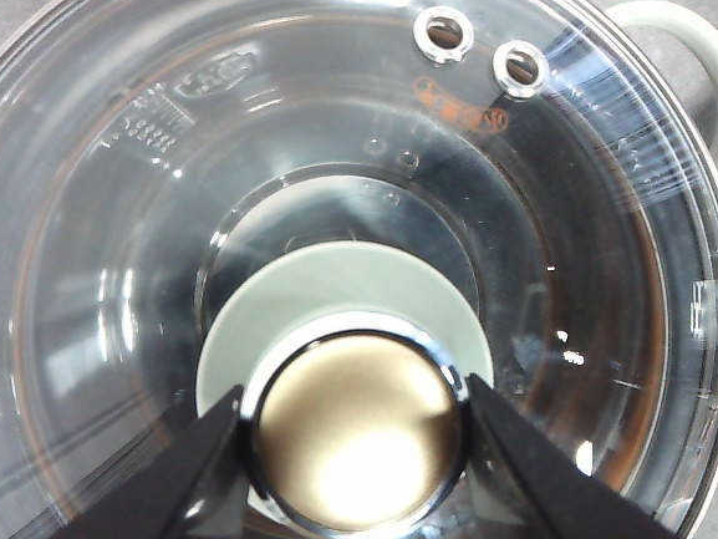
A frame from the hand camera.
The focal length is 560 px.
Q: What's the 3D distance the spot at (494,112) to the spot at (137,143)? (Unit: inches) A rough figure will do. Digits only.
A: 5
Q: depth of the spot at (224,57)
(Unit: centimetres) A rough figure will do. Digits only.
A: 17
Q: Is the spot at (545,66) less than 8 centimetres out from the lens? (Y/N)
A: N
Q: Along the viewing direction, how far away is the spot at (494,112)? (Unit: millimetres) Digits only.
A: 178
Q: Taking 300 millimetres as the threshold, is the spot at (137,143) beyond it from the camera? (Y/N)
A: N
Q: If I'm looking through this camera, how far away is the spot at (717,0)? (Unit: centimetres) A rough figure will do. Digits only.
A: 30
